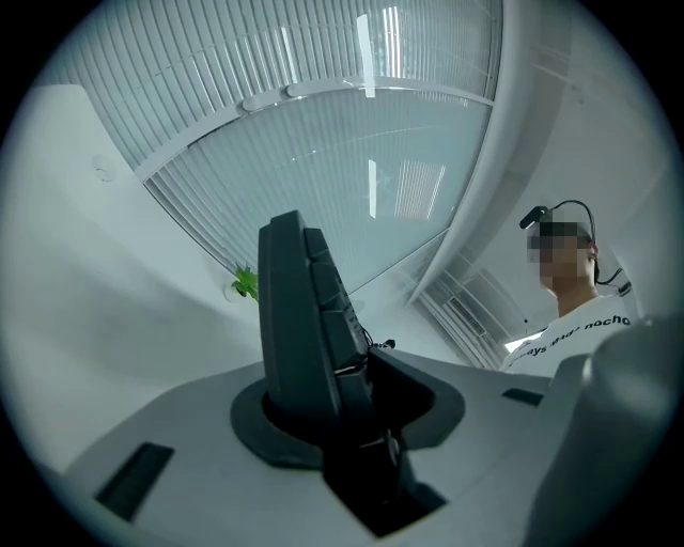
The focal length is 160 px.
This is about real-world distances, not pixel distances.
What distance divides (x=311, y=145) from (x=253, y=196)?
0.677 ft

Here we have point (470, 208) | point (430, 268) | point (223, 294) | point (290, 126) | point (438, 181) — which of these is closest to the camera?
point (290, 126)

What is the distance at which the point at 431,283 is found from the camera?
120.12 inches

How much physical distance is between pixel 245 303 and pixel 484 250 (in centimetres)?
283.4

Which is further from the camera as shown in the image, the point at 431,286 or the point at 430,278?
the point at 431,286

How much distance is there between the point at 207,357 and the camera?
21.7cm

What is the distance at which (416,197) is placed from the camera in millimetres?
763

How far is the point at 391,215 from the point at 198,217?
77.7 cm

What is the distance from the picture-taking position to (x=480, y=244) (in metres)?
1.942

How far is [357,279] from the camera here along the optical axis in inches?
42.00

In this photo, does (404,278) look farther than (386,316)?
No

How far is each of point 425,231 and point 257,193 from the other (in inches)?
44.76

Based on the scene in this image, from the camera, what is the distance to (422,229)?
1.064m

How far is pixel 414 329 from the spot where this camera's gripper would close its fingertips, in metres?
3.340

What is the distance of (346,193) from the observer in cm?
54.4

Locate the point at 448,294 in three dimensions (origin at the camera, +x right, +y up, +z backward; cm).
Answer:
(215.9, -48.4, -292.6)

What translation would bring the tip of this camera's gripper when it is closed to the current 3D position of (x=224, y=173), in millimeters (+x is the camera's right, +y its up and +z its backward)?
(-289, 287, -191)

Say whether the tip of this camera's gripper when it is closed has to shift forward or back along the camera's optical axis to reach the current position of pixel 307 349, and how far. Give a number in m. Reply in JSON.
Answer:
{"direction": "back", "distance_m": 0.048}

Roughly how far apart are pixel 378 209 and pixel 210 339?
73.5 cm

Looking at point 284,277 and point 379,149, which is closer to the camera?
point 284,277

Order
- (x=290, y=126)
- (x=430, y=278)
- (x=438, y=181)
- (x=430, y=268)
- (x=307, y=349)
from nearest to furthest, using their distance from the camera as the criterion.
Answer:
(x=307, y=349) < (x=290, y=126) < (x=438, y=181) < (x=430, y=268) < (x=430, y=278)

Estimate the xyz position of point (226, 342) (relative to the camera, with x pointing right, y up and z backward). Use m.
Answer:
(-0.252, -0.156, -0.288)

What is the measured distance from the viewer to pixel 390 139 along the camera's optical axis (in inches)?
17.92

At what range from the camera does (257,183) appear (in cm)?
36.4

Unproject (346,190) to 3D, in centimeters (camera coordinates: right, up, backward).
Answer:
(1.5, 28.3, -53.3)

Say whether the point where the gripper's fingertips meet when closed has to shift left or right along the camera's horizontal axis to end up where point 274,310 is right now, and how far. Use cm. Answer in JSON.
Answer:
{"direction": "left", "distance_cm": 3.9}

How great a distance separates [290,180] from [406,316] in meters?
3.245
